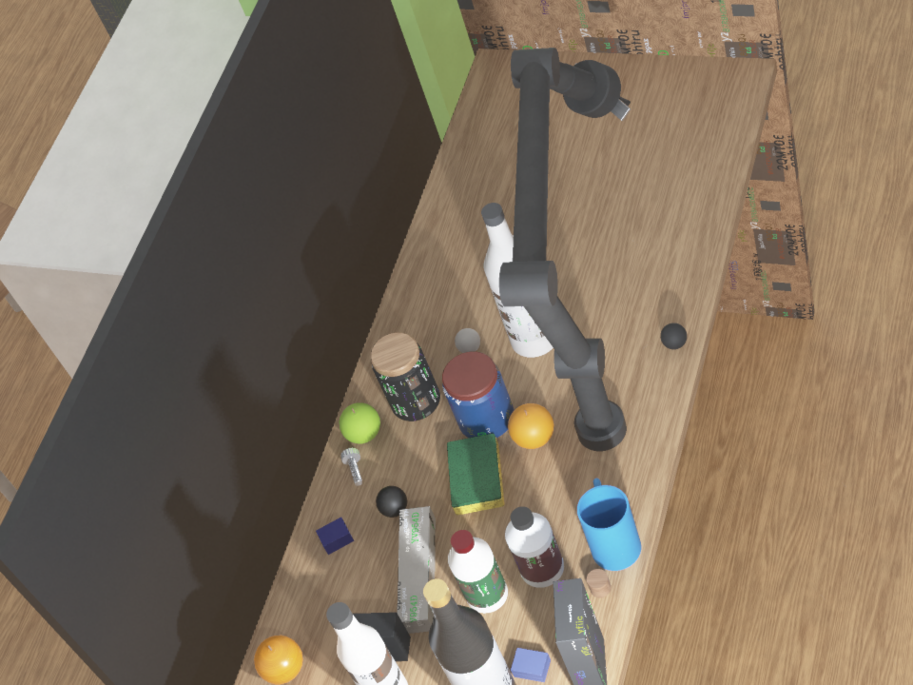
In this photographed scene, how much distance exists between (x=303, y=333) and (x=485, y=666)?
85.3 cm

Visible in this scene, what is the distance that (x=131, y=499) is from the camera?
7.674 ft

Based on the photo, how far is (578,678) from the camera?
2.160 metres

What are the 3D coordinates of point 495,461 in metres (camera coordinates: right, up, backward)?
(0.056, -0.173, -2.438)

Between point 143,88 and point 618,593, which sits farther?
point 143,88

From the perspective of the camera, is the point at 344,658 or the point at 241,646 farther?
the point at 241,646

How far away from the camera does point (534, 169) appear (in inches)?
86.16

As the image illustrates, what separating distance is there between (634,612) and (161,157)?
138.2 cm

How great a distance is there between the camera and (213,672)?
2612 mm

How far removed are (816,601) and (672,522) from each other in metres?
0.314

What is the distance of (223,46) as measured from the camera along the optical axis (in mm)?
3299

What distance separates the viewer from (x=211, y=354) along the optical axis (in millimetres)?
2512

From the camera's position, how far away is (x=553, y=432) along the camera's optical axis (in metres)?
2.453

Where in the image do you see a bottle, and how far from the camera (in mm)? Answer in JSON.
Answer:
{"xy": [534, 548], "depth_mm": 2250}

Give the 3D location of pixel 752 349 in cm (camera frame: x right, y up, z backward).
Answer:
(59.5, -1.4, -337.3)

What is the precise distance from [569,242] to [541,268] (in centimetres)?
68.4

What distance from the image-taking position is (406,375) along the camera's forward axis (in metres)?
2.458

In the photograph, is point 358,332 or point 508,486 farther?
point 358,332
